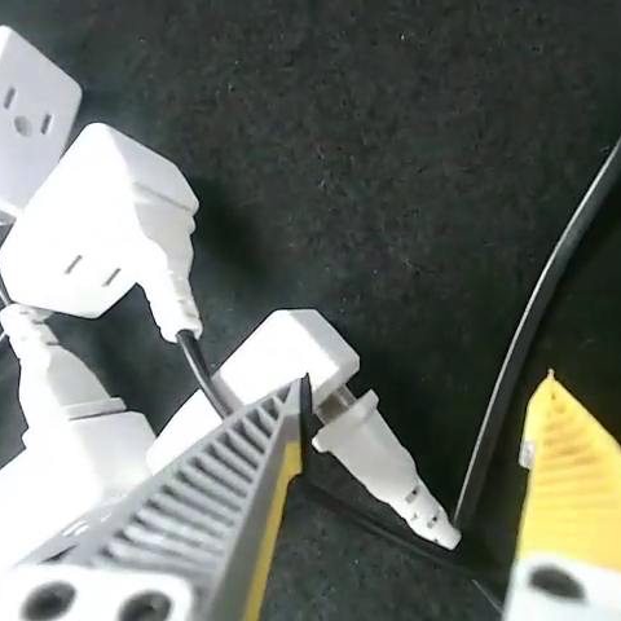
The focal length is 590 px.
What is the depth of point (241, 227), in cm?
16.4
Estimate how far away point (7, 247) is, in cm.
15.0
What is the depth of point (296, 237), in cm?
16.0
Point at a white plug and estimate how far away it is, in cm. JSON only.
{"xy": [109, 220], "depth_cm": 14.3}
